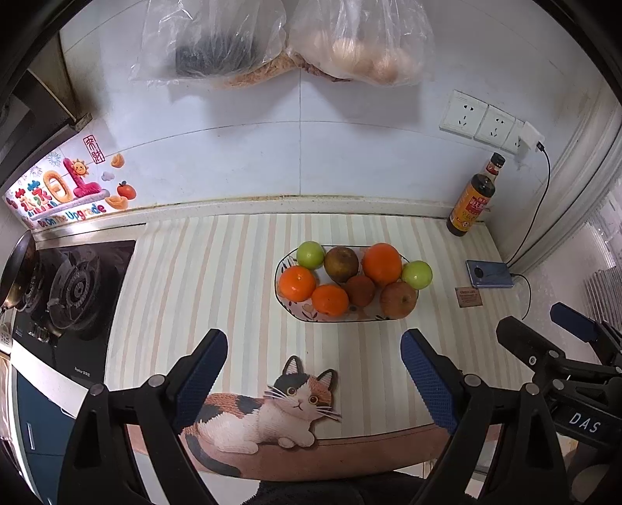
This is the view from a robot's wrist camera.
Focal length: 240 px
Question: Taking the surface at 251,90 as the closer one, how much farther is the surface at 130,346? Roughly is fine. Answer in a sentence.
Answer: The surface at 130,346 is farther from the camera than the surface at 251,90 by 3 inches.

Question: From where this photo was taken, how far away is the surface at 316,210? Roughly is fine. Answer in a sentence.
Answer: The camera depth at the surface at 316,210 is 21 inches.

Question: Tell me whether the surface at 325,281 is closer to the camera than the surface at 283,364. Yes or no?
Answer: No

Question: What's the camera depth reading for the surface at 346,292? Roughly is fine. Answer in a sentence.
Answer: The camera depth at the surface at 346,292 is 16 inches.

